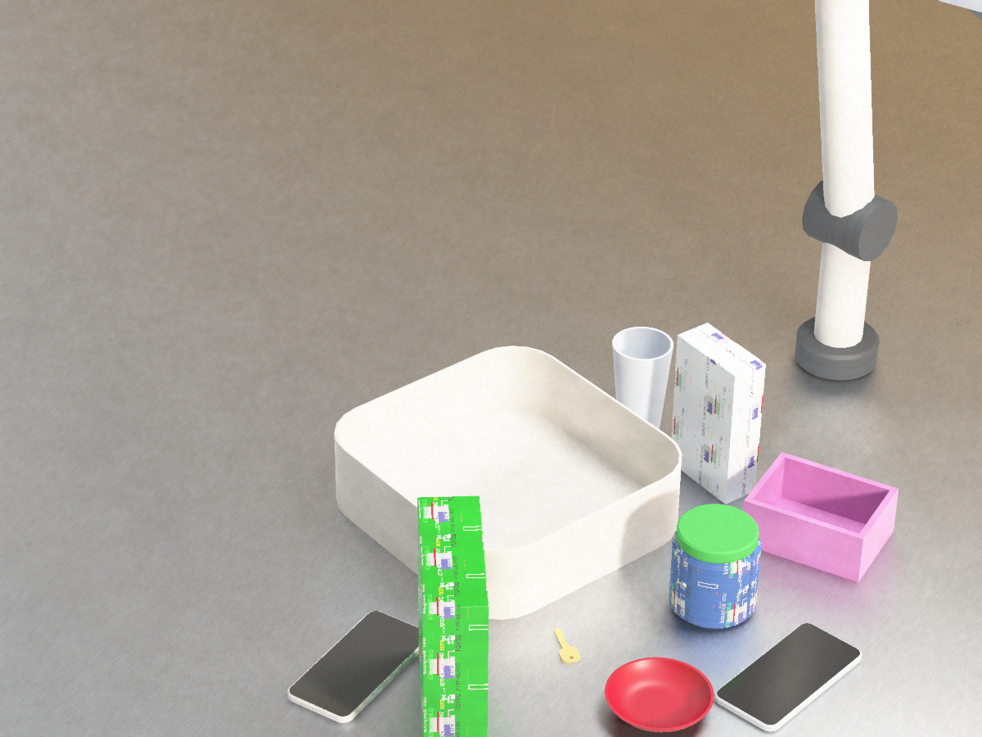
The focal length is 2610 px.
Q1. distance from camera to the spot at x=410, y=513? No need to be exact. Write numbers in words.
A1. Two hundred sixty-nine centimetres

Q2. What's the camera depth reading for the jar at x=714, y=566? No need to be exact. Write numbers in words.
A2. Two hundred sixty centimetres

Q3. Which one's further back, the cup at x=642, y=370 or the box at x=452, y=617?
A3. The cup

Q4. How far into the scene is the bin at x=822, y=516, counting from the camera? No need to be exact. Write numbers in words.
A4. Two hundred eighty centimetres

